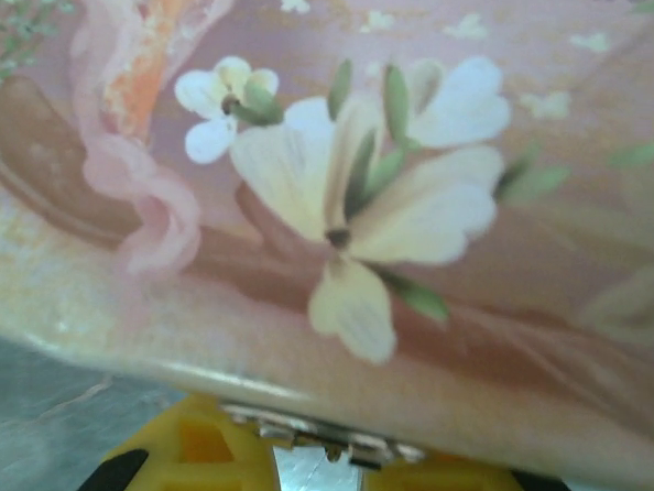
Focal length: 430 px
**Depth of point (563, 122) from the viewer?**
About 44 mm.

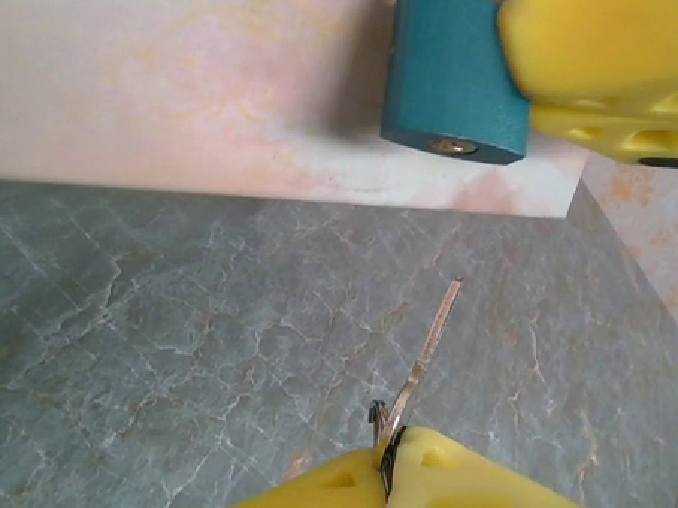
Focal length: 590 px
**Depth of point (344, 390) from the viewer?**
About 249 mm.

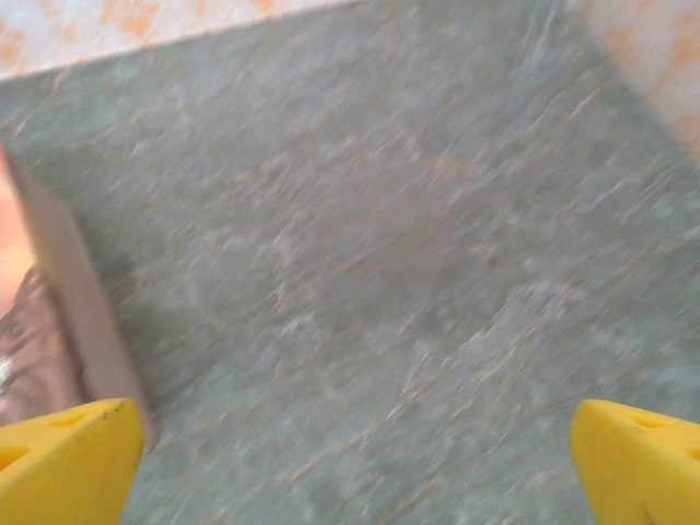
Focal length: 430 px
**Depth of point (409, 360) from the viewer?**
About 298 mm.

